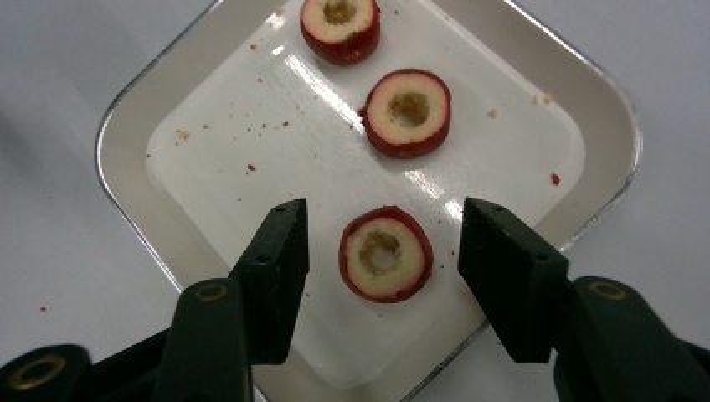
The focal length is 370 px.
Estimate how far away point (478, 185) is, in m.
0.131
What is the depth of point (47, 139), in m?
0.164
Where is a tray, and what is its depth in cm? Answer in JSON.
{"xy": [233, 138], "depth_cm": 14.7}
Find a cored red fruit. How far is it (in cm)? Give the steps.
Pixel: (406, 113)
Edges: (406, 69), (406, 158)
Apparent span = 158 − 69 = 89 px
Actual span ≈ 2.9 cm
Depth = focal length × actual span / apparent span = 370 × 2.9 / 89 = 12.1 cm
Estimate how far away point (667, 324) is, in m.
0.119
